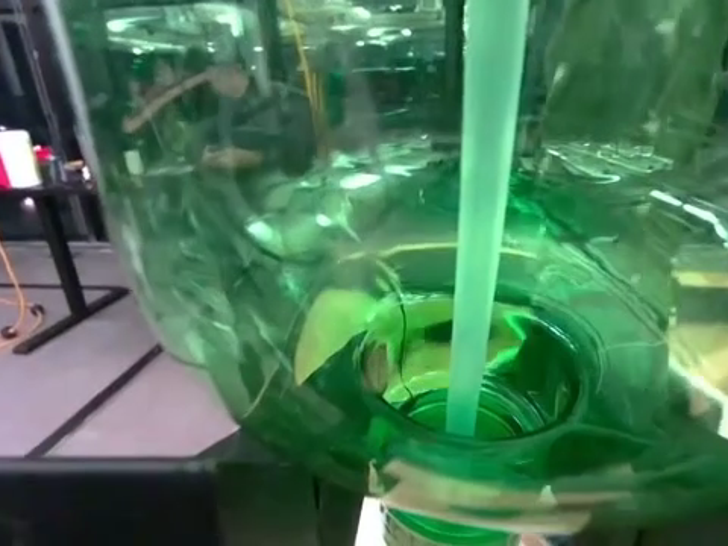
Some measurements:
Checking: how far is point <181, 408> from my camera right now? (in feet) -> 6.2 ft.
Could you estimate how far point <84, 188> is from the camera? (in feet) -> 6.8 ft.
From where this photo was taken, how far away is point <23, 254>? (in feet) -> 11.9 ft.
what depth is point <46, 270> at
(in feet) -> 10.8 ft.
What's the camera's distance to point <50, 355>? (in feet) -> 7.7 ft.
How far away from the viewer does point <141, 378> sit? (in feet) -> 6.9 ft.
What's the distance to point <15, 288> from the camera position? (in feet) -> 10.0 ft.
